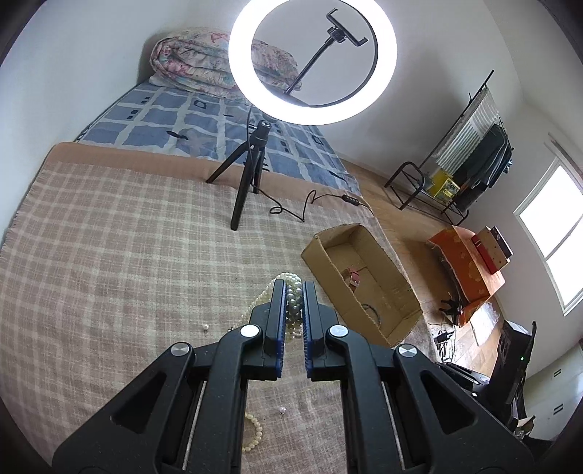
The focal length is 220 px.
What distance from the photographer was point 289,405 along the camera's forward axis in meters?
0.247

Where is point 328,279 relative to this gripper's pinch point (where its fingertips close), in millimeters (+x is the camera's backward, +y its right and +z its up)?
(-273, 67, -55)

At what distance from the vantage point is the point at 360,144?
1894mm

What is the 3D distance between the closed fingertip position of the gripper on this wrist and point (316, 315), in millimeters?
44

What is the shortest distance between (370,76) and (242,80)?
0.203 meters

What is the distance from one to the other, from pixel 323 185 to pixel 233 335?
66.3 cm

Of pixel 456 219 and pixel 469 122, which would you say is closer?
pixel 469 122

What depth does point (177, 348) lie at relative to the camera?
0.064 metres

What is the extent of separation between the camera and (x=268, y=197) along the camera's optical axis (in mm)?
531

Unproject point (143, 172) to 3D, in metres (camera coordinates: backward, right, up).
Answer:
(-0.390, -0.316, 0.122)

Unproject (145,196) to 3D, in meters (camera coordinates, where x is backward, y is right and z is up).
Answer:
(-0.360, -0.279, 0.064)

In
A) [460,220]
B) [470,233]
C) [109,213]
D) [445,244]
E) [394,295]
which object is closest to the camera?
[109,213]

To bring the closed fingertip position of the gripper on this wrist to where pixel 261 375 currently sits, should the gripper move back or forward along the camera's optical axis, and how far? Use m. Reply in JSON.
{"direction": "back", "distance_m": 0.065}

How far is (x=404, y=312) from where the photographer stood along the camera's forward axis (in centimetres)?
45.2

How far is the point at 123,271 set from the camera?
25.8 cm

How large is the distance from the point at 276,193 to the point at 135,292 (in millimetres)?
398

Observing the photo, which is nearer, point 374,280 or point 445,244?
point 374,280

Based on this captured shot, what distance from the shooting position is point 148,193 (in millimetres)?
367

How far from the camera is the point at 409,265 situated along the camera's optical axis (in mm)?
1323

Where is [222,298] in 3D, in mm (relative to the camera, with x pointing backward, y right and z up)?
(-317, -106, -104)

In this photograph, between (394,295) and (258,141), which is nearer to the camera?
(258,141)

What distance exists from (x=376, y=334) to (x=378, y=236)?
371 mm

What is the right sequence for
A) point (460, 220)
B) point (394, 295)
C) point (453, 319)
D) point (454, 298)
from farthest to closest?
point (460, 220) → point (454, 298) → point (453, 319) → point (394, 295)

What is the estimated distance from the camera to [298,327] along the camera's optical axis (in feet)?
0.355

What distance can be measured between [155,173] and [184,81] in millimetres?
695

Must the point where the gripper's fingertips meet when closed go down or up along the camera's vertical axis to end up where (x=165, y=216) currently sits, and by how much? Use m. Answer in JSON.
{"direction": "up", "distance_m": 0.059}

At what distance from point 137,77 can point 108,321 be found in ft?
3.415
